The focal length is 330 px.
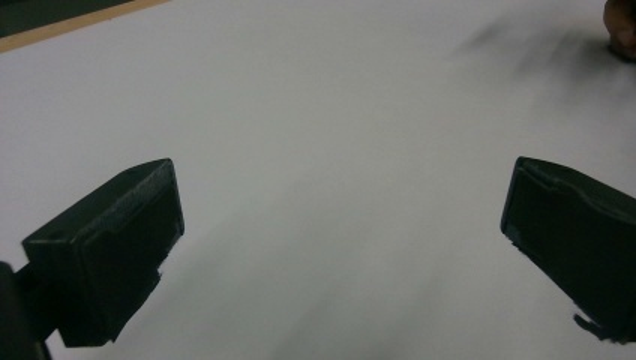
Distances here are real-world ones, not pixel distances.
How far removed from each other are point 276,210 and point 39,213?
0.125 m

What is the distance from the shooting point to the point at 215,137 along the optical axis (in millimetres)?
216

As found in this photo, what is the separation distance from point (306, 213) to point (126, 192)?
0.367ft

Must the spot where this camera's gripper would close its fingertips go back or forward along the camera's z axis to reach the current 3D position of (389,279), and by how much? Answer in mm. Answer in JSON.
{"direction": "forward", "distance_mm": 36}

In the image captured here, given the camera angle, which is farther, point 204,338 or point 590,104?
point 590,104

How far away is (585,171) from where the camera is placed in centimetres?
19.6

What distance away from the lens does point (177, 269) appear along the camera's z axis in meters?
0.150

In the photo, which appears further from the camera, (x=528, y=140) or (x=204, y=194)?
(x=528, y=140)

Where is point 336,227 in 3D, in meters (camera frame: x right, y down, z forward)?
(0.010, 0.024, 0.167)

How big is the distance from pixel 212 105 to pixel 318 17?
0.191 meters

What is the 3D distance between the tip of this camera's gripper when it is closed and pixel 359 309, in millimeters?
60

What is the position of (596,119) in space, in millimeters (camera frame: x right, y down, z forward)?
(202, -44, 234)

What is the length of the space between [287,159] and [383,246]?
81 millimetres

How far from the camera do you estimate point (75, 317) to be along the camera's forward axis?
5.7 centimetres

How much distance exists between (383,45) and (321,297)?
0.258 m

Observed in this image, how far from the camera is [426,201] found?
18.0 centimetres

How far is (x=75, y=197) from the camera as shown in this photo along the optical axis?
0.588ft

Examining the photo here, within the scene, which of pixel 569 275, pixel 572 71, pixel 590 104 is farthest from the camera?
pixel 572 71

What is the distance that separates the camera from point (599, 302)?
2.44 inches

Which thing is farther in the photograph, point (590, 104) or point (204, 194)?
point (590, 104)

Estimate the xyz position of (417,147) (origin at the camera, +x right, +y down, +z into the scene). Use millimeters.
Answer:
(64, -21, 211)

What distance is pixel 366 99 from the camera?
0.817ft

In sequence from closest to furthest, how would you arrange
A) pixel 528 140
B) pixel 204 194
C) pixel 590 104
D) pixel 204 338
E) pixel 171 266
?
pixel 204 338, pixel 171 266, pixel 204 194, pixel 528 140, pixel 590 104

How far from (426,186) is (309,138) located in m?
0.080

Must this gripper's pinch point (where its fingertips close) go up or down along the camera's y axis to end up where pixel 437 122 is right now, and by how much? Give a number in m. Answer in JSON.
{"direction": "up", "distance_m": 0.043}

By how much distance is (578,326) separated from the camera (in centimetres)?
13.4

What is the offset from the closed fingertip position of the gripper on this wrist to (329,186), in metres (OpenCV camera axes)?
(-0.004, 0.002, 0.075)
